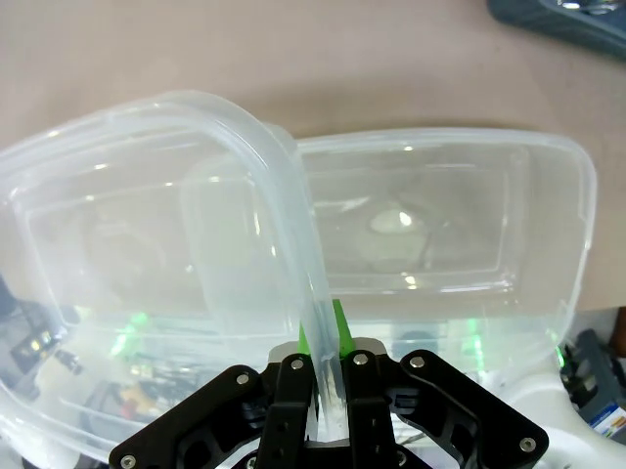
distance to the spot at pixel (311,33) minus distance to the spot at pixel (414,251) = -7.3 centimeters
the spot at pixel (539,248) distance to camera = 32.7 centimeters
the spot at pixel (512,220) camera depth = 32.2 centimeters
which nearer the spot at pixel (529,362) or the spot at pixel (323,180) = the spot at pixel (323,180)
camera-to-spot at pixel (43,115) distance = 37.1 centimeters
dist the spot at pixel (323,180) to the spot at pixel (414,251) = 11.8 centimeters
